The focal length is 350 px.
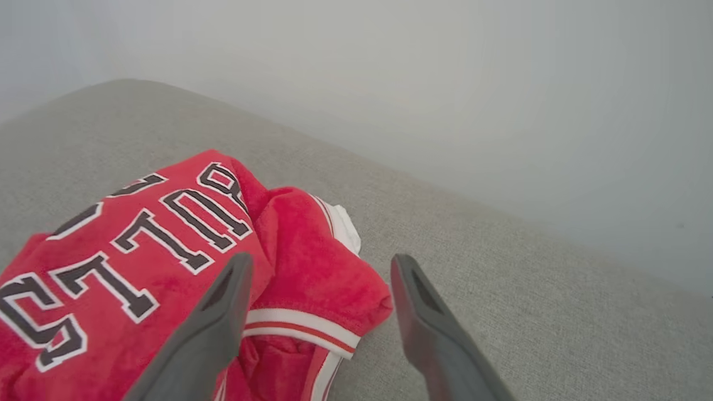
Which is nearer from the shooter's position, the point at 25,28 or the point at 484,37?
the point at 484,37

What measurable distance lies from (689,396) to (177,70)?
0.89m

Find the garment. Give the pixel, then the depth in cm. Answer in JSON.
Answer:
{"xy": [112, 289], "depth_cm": 15.6}

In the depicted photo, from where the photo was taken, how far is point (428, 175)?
597mm

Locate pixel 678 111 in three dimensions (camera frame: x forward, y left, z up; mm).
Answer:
(411, -349, 96)

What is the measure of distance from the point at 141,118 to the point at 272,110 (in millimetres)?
265

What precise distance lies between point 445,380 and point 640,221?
55.0 centimetres

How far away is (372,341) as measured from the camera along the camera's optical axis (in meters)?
0.23

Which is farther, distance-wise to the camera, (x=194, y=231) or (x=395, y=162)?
(x=395, y=162)

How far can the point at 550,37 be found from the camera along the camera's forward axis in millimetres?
429

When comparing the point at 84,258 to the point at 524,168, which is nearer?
the point at 84,258

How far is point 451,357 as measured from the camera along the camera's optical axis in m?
0.07

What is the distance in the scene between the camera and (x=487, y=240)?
33.2cm

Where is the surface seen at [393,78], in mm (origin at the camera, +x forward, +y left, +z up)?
(534, -53, 177)

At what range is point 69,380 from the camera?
0.416ft

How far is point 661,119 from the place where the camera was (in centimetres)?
42.2

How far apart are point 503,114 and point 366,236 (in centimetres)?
29.9

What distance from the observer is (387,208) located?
0.35m
